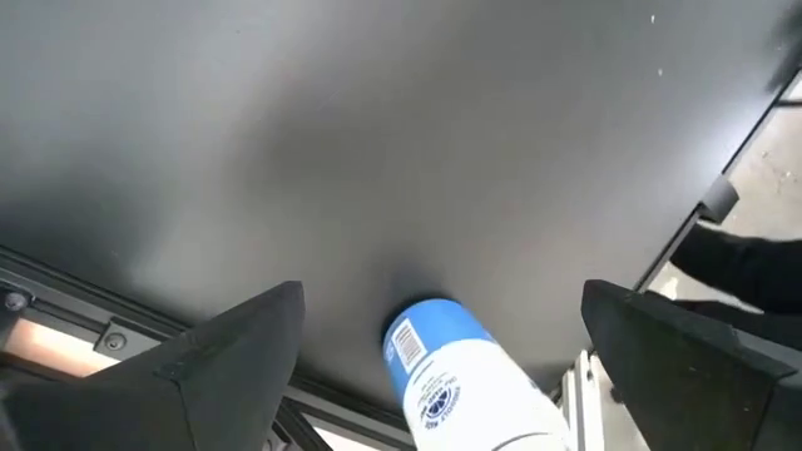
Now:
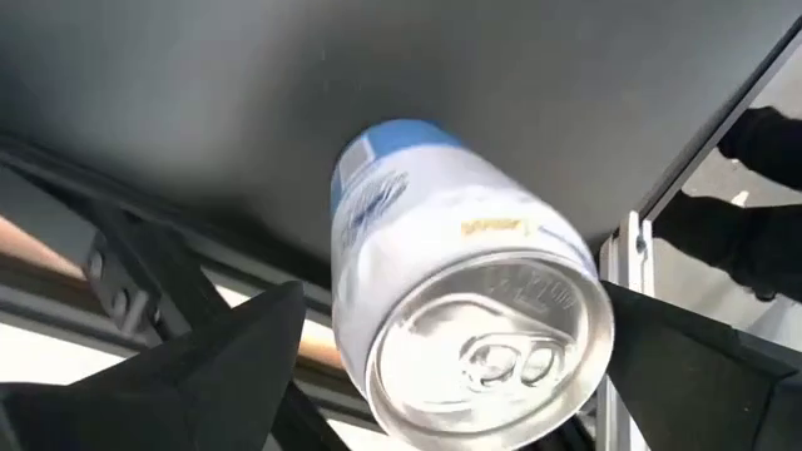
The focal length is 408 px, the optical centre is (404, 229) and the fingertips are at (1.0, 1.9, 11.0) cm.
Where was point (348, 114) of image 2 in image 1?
[390, 293]
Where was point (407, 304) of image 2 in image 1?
out of view
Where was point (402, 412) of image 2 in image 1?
out of view
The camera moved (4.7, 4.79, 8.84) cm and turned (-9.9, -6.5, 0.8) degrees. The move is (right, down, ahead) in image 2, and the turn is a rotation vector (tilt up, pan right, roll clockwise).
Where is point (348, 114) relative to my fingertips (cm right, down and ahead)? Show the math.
Match in image 1: (390, 293)
Lens distortion: small
With the camera's turn undone = (390, 293) rotated by (9.9, 6.5, -0.8) degrees = (437, 222)
Parallax in y = 222 − 114 = 108 px
Pixels from centre = 222 − 229 = -7 px
Depth = (focal length × move down − pixels from centre × move ahead) ÷ parallax = (408 × 4.79 − (-7) × 8.84) ÷ 108 = (1954.32 − (-61.88)) ÷ 108 = 2016.2 ÷ 108 = 18.7 cm
Right of the camera = (x − centre x) × depth ÷ focal length = (348 − 404) × 18.7 ÷ 408 = -2.6 cm
Down from the camera = (y − centre y) × depth ÷ focal length = (114 − 229) × 18.7 ÷ 408 = -5.3 cm
From the fingertips = (right, down, depth) − fingertips = (-2.6, -5.3, 18.7) − (1.0, 1.9, 11.0) = (-3.6, -7.2, 7.7) cm
If I closed now, would that point be between the fingertips? no
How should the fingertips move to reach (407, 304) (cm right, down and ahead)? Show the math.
Match in image 1: out of view, so can't triangulate
Depth ≈ 7.9 cm
Right of the camera = (x − centre x) × depth ÷ focal length = (407 − 404) × 7.9 ÷ 408 = 0.1 cm
Down from the camera = (y − centre y) × depth ÷ focal length = (304 − 229) × 7.9 ÷ 408 = 1.5 cm
From the fingertips = (right, down, depth) − fingertips = (0.1, 1.5, 7.9) − (1.0, 1.9, 11.0) = (-0.9, -0.4, -3.1) cm
If I closed now, would that point be between the fingertips? maybe
